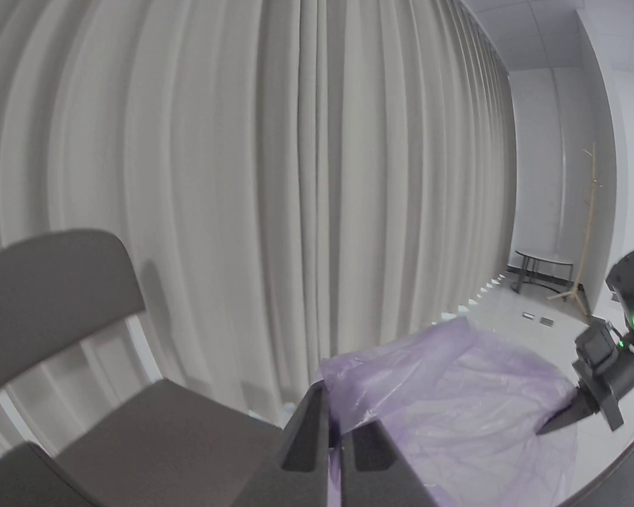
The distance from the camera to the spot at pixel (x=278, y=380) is 78.3 centimeters.
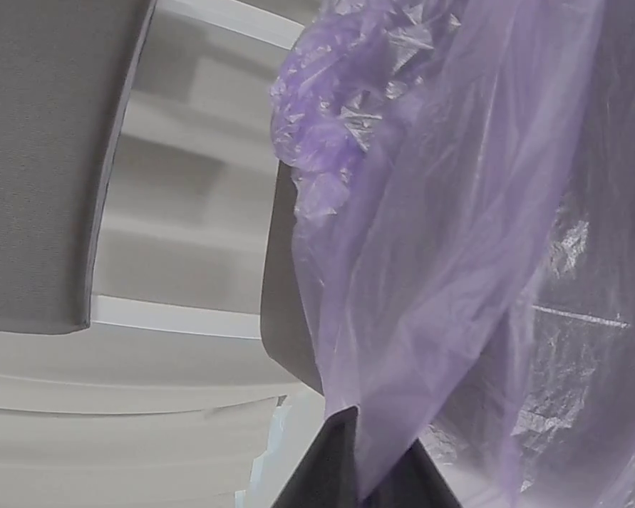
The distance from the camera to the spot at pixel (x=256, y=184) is 61.9 centimeters.
